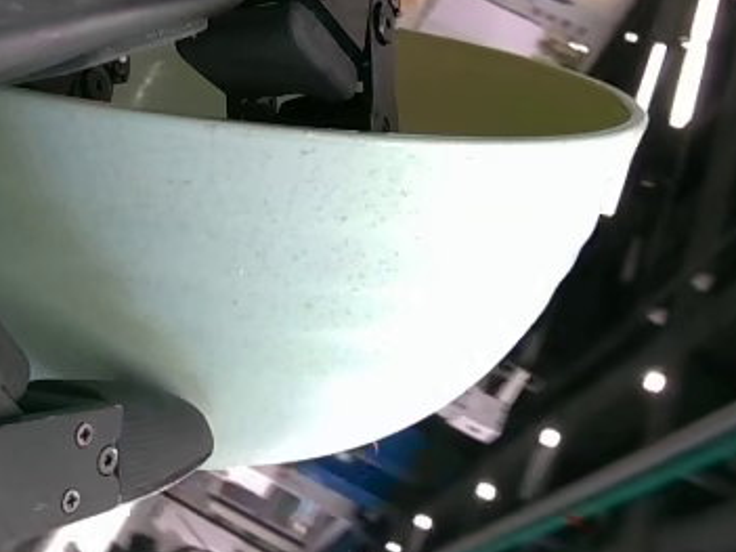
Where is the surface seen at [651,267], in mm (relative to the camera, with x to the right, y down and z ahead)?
(1921, -67, 5828)

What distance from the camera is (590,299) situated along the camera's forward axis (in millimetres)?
6145

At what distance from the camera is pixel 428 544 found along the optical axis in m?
6.83

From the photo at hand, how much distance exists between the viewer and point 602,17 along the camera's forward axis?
17.163ft

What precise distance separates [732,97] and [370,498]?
155.85 inches

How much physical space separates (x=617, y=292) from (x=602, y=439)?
3.569 ft

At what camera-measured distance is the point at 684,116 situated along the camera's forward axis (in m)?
5.39

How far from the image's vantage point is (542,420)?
253.81 inches

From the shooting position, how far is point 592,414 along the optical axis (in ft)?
18.83

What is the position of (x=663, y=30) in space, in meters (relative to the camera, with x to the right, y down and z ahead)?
(1.885, -1.578, 5.338)

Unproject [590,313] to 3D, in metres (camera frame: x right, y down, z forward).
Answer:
(1.605, 0.266, 6.204)

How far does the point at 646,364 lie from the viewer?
5369mm

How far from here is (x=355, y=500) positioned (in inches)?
264.91

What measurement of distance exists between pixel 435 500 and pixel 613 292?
87.04 inches

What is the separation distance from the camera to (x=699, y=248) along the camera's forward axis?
16.643ft

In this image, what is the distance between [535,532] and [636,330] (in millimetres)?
1552
